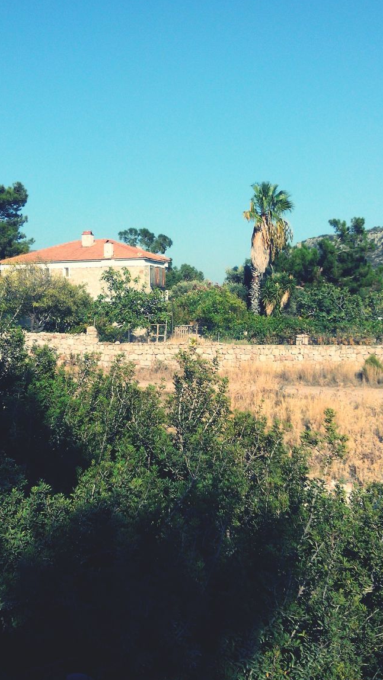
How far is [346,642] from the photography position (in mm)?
4306

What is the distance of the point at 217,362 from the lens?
27.8 feet

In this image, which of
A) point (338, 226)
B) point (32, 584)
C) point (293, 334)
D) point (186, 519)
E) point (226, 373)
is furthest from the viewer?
point (338, 226)

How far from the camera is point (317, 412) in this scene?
1517 cm

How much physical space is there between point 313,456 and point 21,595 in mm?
8444

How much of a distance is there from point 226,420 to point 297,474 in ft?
5.16

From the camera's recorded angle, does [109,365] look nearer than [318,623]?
No

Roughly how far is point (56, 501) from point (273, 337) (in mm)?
23037

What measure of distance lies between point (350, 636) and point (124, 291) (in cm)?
2610

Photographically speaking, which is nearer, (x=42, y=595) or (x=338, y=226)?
(x=42, y=595)

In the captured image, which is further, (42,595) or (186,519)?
(186,519)

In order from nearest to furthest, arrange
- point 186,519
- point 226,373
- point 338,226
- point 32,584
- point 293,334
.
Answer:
point 32,584
point 186,519
point 226,373
point 293,334
point 338,226

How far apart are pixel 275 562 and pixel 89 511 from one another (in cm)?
164

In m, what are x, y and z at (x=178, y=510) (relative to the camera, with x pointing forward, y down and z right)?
(5.33, 1.62, -0.13)

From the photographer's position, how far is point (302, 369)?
861 inches

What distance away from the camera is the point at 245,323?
28660 mm

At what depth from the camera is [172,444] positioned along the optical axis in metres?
6.88

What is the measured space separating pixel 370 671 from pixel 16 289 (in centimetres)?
2773

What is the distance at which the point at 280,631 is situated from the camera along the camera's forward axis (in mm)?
4269

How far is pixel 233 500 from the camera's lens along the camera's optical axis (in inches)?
210

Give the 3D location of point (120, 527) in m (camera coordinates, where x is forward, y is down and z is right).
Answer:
(4.81, 1.60, -0.60)

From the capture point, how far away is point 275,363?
22954 mm

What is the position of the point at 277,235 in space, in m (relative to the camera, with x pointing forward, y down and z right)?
(35.00, -6.59, 5.39)
